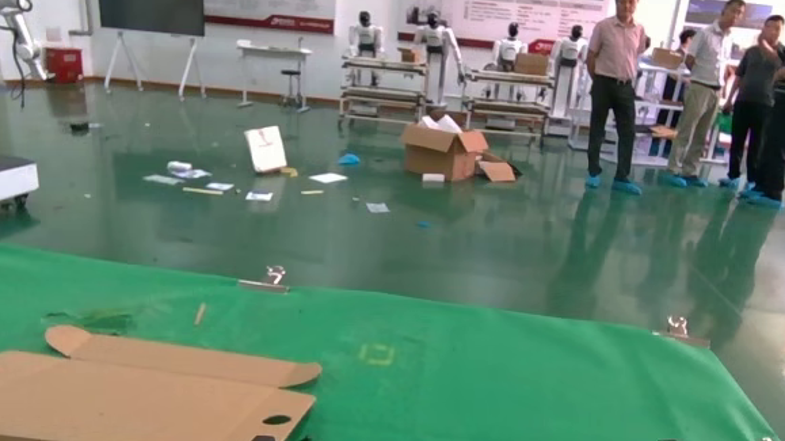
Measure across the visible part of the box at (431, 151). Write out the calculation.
Real span ~ 58.5 cm
Edge pixels: (406, 149), (476, 157)
Span in pixels = sqrt((476 - 406)**2 + (157 - 149)**2) = 70 px
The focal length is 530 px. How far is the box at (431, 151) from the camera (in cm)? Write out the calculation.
Depth = focal length * real span / span in pixels = 530 * 58.5 / 70 = 442.9 cm
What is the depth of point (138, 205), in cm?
324.3
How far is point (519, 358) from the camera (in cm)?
64.9
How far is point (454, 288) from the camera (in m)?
2.639
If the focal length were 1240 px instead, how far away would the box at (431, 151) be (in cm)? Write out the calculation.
Depth = focal length * real span / span in pixels = 1240 * 58.5 / 70 = 1036.3 cm
